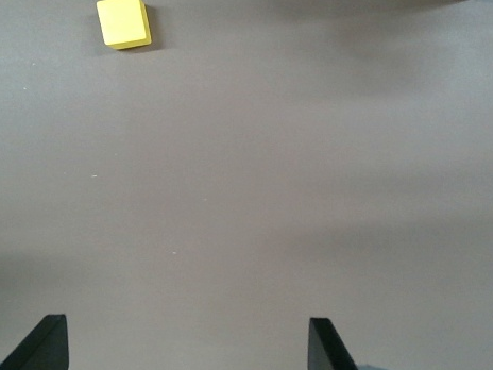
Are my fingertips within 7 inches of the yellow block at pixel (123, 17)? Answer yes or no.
No.
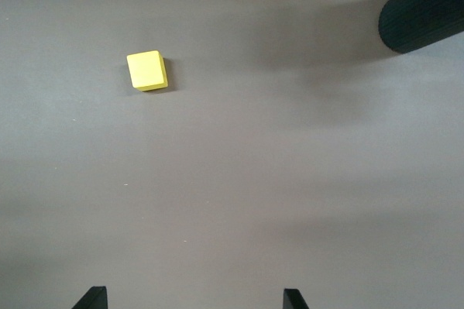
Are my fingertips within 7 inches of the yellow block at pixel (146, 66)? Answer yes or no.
No.
